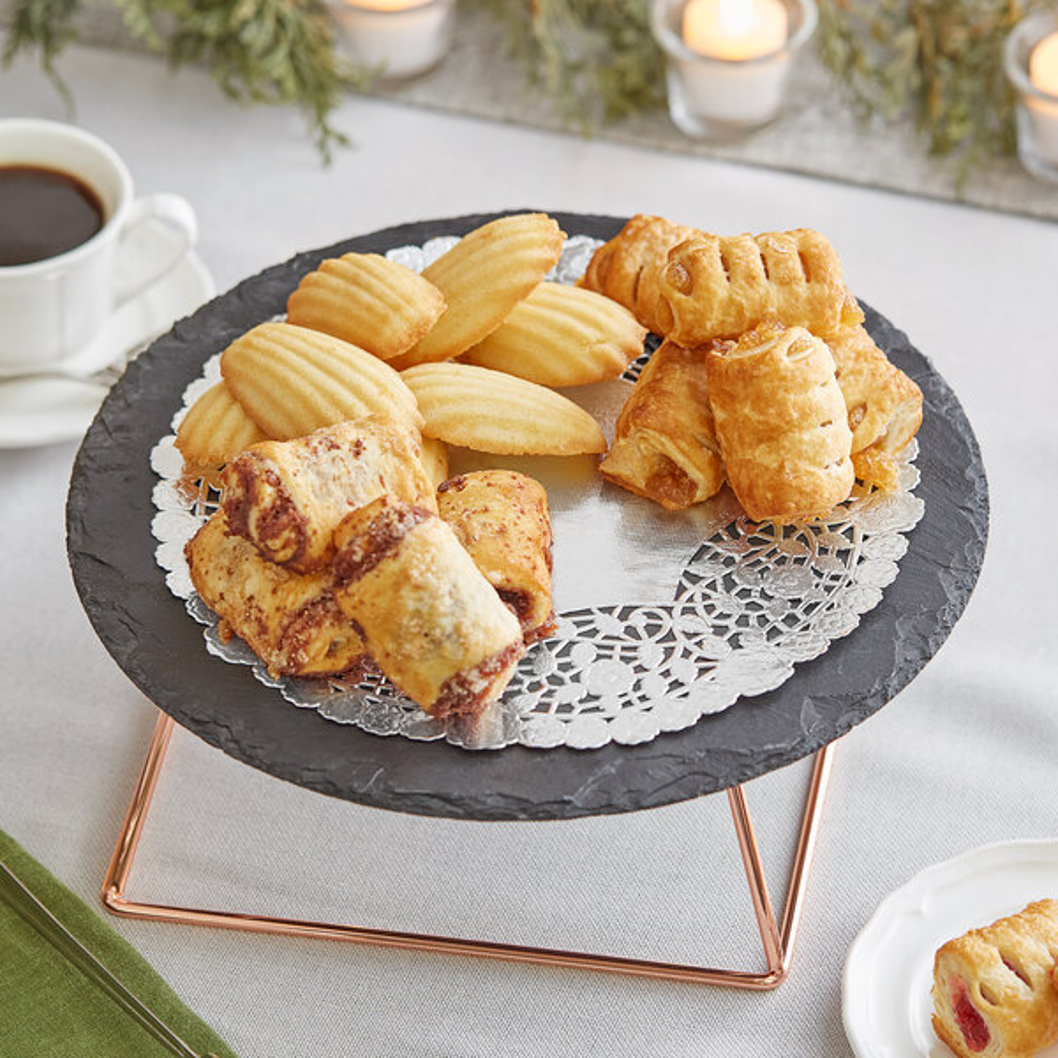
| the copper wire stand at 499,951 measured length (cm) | 24 |
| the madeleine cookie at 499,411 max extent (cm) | 7 |
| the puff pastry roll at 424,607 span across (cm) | 4 |
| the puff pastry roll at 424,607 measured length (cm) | 7 |
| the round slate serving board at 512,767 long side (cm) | 27 |
